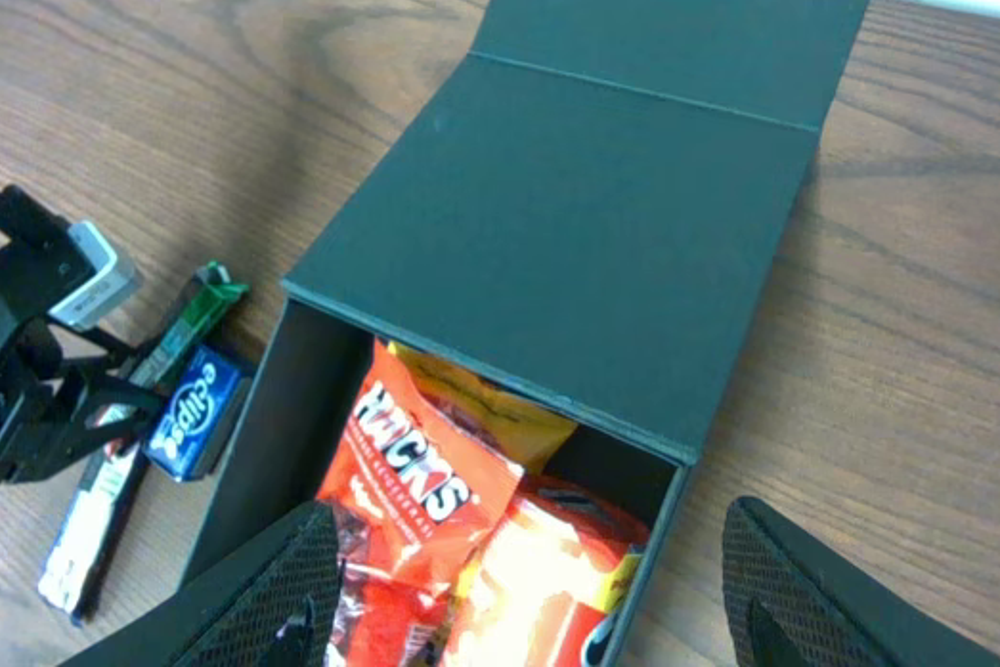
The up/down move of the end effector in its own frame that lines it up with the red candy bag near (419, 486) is 11.0 cm down.
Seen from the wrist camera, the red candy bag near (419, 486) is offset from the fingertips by 4.6 cm left.
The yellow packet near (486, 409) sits 21.6 cm from the gripper's fingertips.
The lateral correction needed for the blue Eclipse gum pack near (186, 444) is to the left.
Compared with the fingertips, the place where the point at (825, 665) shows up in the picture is lower.
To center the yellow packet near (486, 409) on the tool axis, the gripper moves 1.9 cm left and 9.9 cm down.
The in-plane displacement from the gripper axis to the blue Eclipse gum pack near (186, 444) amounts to 20.2 cm left and 15.0 cm down.
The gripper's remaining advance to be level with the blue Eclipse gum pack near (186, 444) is 23.1 cm.
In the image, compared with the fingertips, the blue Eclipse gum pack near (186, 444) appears higher.
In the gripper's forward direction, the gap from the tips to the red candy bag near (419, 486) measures 14.6 cm.
